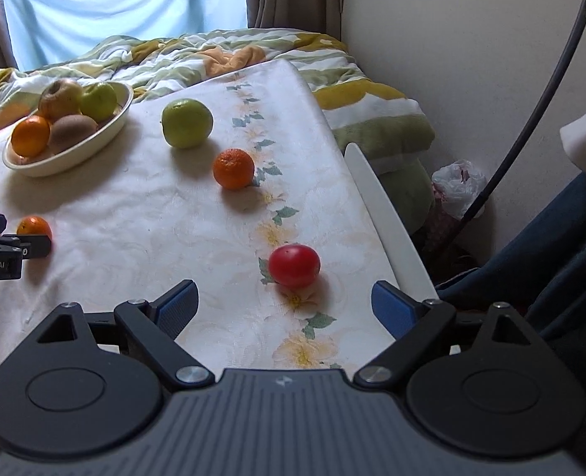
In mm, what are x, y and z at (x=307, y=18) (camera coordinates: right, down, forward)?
(80, -1034, 1207)

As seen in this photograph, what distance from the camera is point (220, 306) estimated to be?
0.666 feet

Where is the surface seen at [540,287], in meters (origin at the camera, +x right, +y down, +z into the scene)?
(0.281, 0.064, 0.269)

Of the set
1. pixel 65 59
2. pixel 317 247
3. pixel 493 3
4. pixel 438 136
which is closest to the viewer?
pixel 317 247

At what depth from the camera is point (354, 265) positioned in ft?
0.711

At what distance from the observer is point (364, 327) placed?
0.189m

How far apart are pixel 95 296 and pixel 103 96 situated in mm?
259

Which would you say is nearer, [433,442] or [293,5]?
[433,442]

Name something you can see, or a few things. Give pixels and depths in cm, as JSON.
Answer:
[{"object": "red fruit", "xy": [294, 265], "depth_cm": 19.9}]

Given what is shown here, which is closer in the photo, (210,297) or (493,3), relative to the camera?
(210,297)

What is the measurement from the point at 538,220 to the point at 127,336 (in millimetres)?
356

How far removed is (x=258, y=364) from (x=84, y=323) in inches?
4.85

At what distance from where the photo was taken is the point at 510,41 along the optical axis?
431 mm

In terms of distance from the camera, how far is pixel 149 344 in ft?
0.222

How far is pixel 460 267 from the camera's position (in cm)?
72.7

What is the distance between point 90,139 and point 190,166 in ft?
0.383

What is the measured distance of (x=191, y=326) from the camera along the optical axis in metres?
0.192

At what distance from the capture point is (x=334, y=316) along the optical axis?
0.196 m
